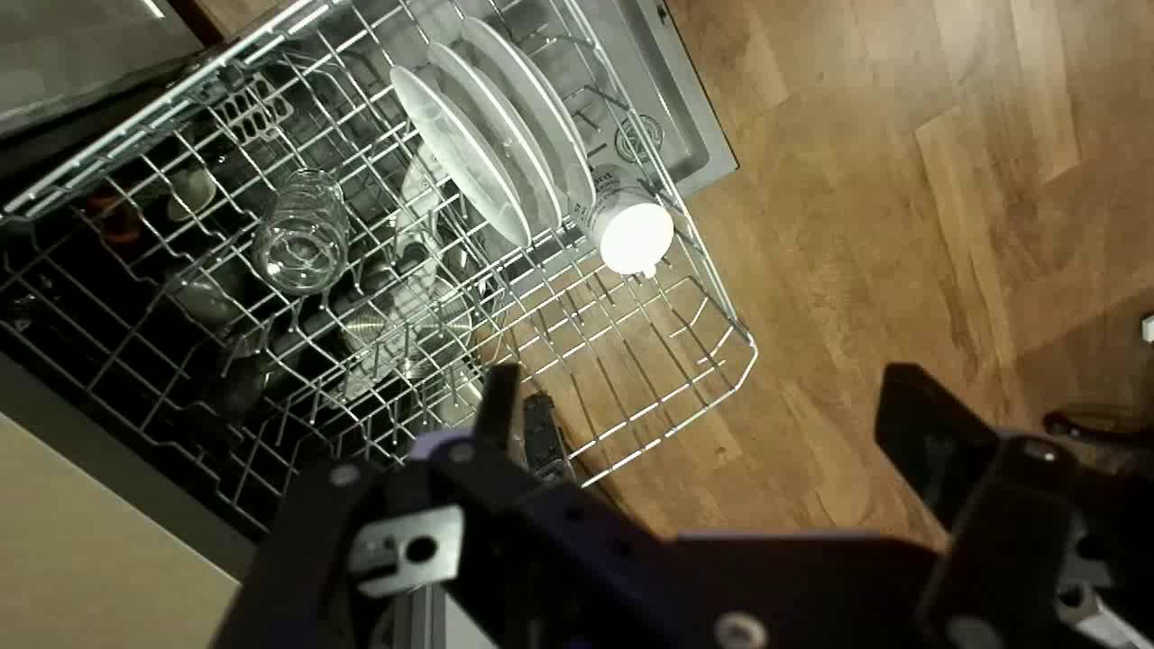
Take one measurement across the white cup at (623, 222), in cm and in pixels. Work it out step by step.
Actual span ≈ 7.5 cm
Edges: (599, 248), (650, 195)
Span in the image = √((650 − 599)² + (248 − 195)²) = 74 px
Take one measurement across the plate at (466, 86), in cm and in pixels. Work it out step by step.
Actual span ≈ 17.5 cm
Edges: (443, 44), (560, 223)
Span in the image = √((560 − 443)² + (223 − 44)²) = 214 px
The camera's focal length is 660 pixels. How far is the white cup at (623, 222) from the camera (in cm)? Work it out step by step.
Depth = focal length × actual span / span in the image = 660 × 7.5 / 74 = 66.9 cm
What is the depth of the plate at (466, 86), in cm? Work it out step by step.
Depth = focal length × actual span / span in the image = 660 × 17.5 / 214 = 54.0 cm
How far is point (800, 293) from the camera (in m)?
1.538
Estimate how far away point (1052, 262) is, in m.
1.626
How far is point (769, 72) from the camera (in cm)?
132.4
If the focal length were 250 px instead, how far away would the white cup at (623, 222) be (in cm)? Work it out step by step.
Depth = focal length × actual span / span in the image = 250 × 7.5 / 74 = 25.3 cm
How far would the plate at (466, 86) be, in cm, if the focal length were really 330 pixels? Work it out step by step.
Depth = focal length × actual span / span in the image = 330 × 17.5 / 214 = 27.0 cm
